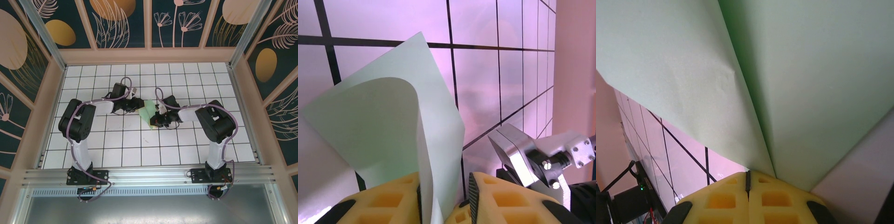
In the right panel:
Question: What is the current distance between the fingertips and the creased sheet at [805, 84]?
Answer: About 58 mm.

